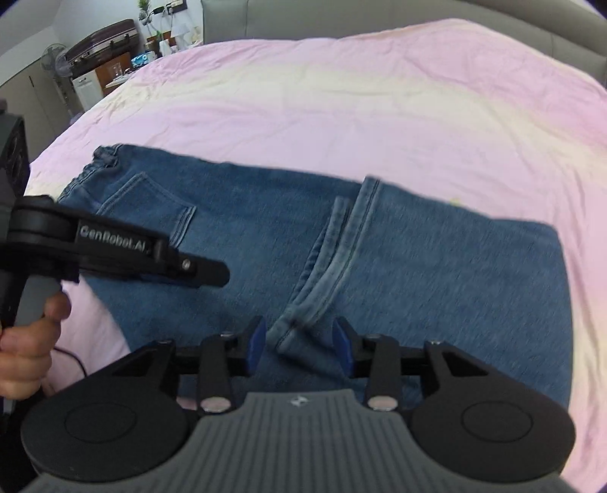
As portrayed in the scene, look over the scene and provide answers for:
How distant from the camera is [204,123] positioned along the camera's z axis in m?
0.448

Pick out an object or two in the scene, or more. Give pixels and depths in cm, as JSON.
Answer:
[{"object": "pink bed", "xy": [342, 94], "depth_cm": 47.8}]

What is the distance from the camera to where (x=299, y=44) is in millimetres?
708

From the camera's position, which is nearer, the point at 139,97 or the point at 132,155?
the point at 132,155

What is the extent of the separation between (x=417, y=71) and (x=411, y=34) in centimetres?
29.1

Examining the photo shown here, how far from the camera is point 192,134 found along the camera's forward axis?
1.399 ft

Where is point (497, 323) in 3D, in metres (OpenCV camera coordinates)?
(0.163, 0.057, 0.192)

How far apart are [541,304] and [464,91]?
0.531 m

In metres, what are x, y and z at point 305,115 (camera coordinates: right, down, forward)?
(0.004, -0.232, 0.432)

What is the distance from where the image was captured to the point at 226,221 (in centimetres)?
28.2

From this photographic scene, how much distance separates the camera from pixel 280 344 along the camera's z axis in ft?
0.665

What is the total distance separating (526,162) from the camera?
339 mm

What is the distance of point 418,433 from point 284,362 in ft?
0.527

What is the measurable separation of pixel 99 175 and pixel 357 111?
17.03 inches

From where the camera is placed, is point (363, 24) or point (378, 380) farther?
point (363, 24)

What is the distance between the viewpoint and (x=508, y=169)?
1.074 ft

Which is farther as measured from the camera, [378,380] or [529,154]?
[529,154]

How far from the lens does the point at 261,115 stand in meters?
0.443
